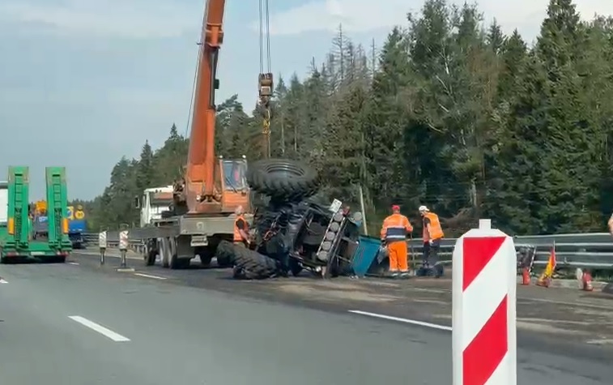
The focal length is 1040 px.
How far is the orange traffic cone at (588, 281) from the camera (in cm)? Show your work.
Endpoints: (586, 270), (587, 291)
Actual size ~ 38.2 cm
Size in pixels = sqrt((587 - 586)**2 + (291 - 270)**2) = 21 px
Depth = focal length * actual size / size in pixels = 1040 * 38.2 / 21 = 1891.8 cm
